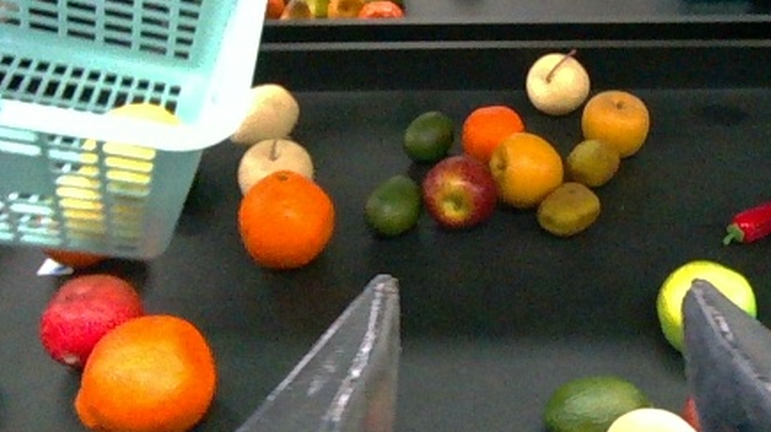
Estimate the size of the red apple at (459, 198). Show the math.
True span ≈ 8.1 cm
Opposite edges: (459, 154), (459, 229)
Span in the image = 229 - 154 = 75 px
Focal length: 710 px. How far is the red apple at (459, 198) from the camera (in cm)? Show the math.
Distance = focal length * true span / span in the image = 710 * 8.1 / 75 = 76.7 cm
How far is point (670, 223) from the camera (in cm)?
79.2
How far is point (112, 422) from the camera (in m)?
0.512
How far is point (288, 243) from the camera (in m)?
0.691
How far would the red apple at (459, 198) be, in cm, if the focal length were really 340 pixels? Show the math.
Distance = focal length * true span / span in the image = 340 * 8.1 / 75 = 36.7 cm
